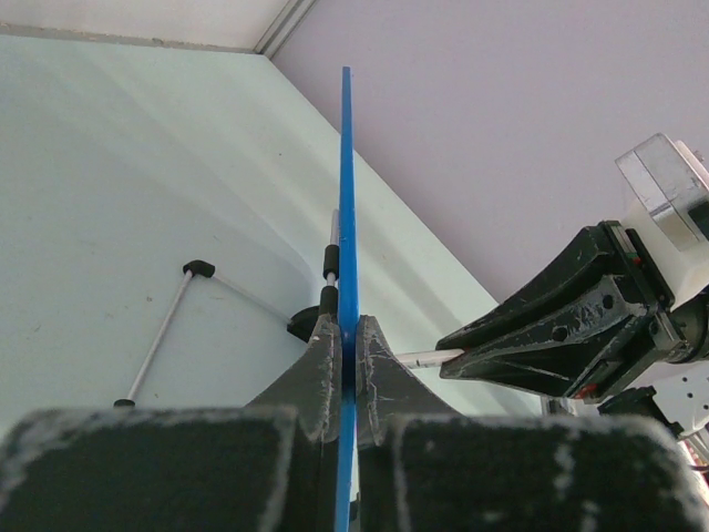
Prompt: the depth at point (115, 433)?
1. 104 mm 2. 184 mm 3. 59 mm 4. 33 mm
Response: 4

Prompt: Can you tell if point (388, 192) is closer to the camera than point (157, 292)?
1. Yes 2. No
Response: 2

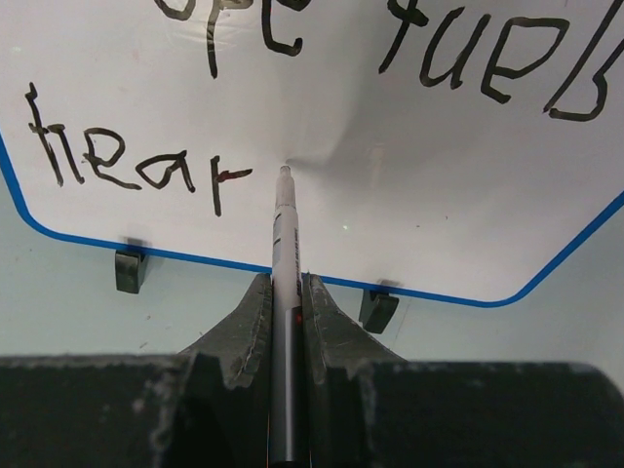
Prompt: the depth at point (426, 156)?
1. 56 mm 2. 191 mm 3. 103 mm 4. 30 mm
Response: 2

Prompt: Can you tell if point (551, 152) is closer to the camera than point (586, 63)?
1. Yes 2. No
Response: 2

